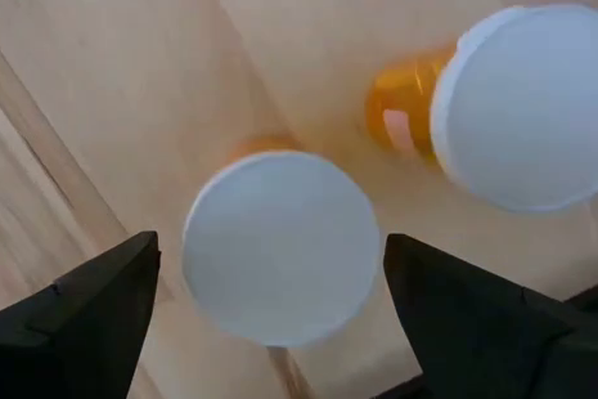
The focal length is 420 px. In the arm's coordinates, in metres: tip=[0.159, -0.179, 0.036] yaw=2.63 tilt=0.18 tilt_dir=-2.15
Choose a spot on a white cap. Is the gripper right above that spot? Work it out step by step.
White cap: pixel (542, 104)
Going straight down, the gripper lands at: (281, 253)
Error right in the image ≈ 0.060 m
Error up in the image ≈ 0.038 m
Image right, in the arm's axes = (cos(yaw), sin(yaw)) = (cos(2.63), sin(2.63)) = (-0.872, 0.490)
Image up, in the arm's axes = (-sin(yaw), cos(yaw)) = (-0.490, -0.872)
Move = error right × image right + error up × image up = 0.060 × (-0.872, 0.490) + 0.038 × (-0.490, -0.872) = (-0.071, -0.004) m
New position = tip + move = (0.159, -0.179) + (-0.071, -0.004) = (0.088, -0.183) m
Distance to move = √((-0.071)² + (-0.004)²) = 0.071 m
Lined up (within 0.02 m)? 0.071 ≥ 0.02, so no
